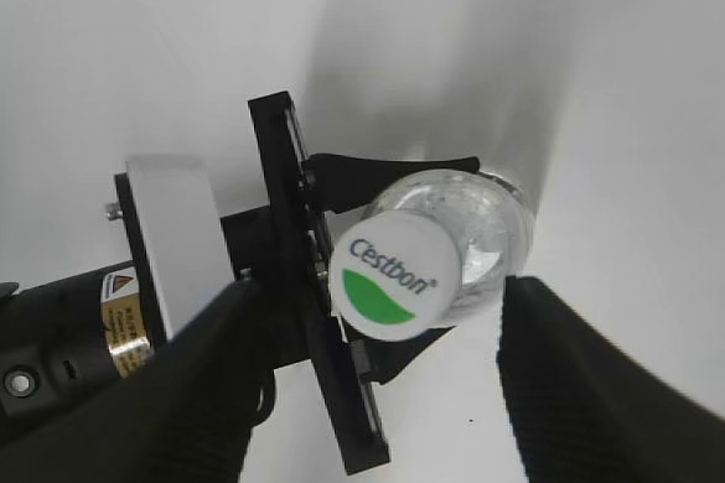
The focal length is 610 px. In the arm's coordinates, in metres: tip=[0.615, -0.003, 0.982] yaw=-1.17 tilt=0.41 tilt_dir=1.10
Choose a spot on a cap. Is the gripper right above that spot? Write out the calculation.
Cap: pixel (394, 271)
Spot straight below the gripper: (415, 283)
Gap right in the picture ≈ -0.006 m
Gap up in the picture ≈ 0.002 m
Picture right, in the arm's axes = (cos(yaw), sin(yaw)) = (cos(-1.17), sin(-1.17)) = (0.390, -0.921)
Picture up, in the arm's axes = (-sin(yaw), cos(yaw)) = (0.921, 0.390)
Move = gap right × picture right + gap up × picture up = -0.006 × (0.390, -0.921) + 0.002 × (0.921, 0.390) = (0.000, 0.006) m
Goal = tip + move = (0.615, -0.003) + (0.000, 0.006) = (0.615, 0.003) m
Distance to move = √(0.000² + 0.006²) = 0.006 m
Lined up (within 0.02 m)? 0.006 < 0.02, so yes
